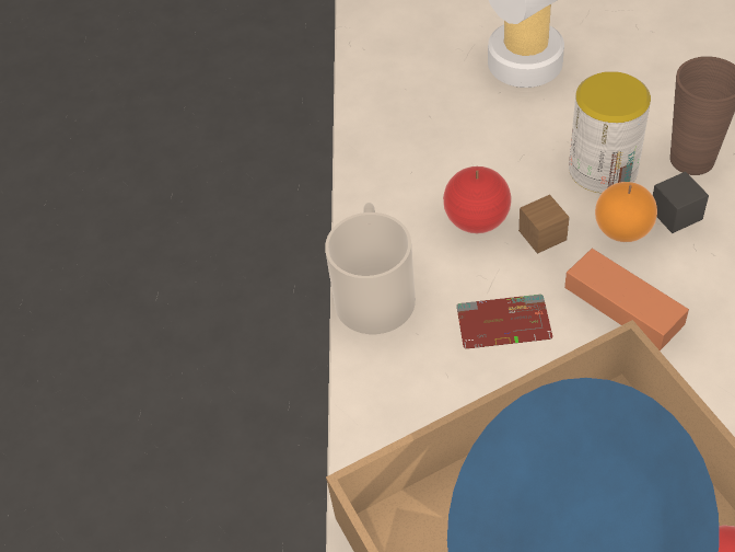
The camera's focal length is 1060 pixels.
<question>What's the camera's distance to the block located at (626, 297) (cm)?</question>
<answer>100 centimetres.</answer>
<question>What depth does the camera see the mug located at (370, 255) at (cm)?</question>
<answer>105 centimetres.</answer>
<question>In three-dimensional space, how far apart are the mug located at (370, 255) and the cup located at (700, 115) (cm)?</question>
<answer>36 centimetres.</answer>
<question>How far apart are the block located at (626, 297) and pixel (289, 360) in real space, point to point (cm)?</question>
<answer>114 centimetres.</answer>
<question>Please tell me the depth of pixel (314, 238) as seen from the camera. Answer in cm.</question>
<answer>225 centimetres.</answer>
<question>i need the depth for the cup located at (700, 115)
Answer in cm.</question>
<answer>104 centimetres.</answer>
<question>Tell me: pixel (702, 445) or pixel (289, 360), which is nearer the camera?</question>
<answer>Pixel (702, 445).</answer>
